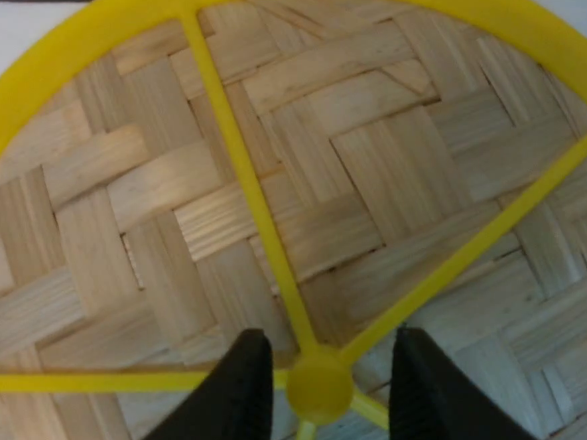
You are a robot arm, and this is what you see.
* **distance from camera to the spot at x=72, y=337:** 14 centimeters
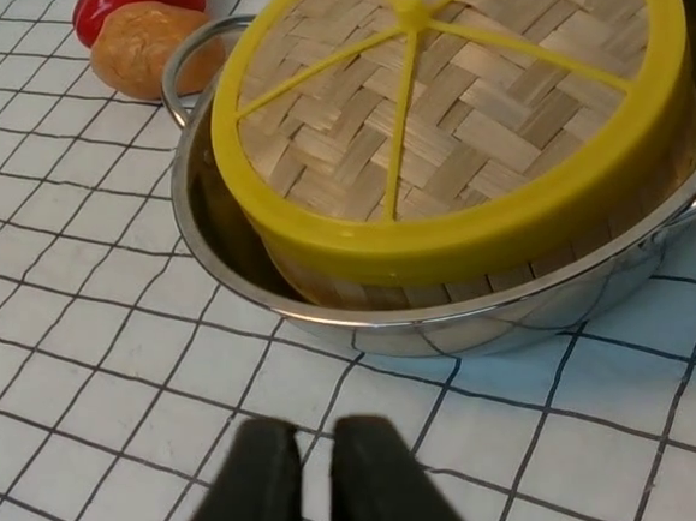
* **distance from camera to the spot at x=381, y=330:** 46 centimeters
